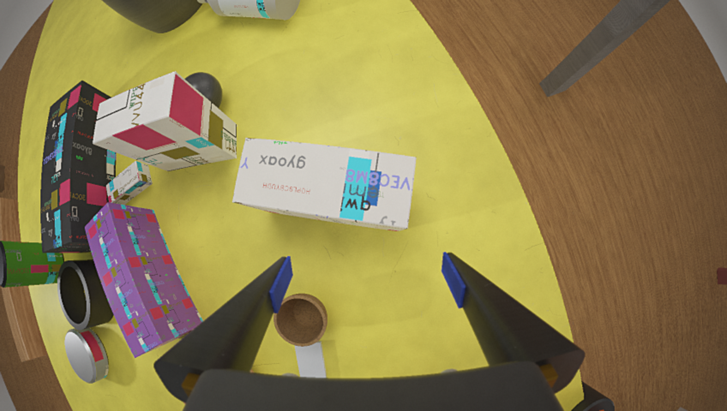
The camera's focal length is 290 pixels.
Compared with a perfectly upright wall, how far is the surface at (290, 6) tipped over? around 0°
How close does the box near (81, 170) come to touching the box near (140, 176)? around 6 millimeters
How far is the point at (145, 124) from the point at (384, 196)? around 187 millimeters
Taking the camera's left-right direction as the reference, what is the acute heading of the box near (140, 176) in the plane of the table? around 26°
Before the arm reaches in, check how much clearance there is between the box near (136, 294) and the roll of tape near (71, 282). around 71 millimeters
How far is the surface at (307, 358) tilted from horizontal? around 0°
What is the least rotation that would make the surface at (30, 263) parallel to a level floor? around 90°
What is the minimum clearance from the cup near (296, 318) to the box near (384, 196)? around 67 millimeters
